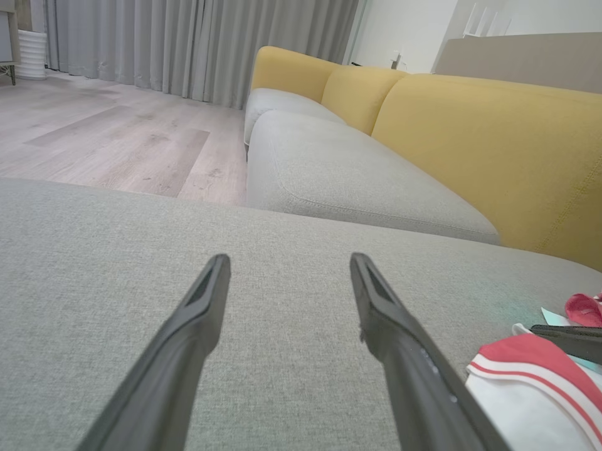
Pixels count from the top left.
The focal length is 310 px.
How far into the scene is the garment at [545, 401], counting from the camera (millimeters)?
176 mm, roughly.
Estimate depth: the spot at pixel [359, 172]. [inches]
The camera is 29.5 in from the spot at pixel [359, 172].
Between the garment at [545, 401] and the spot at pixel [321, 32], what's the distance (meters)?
Just about 3.763 m.
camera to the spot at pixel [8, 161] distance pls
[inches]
Its depth is about 43.8 in.
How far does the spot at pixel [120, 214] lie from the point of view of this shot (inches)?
Its depth is about 12.3 in.
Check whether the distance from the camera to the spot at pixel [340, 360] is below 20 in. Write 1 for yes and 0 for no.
1
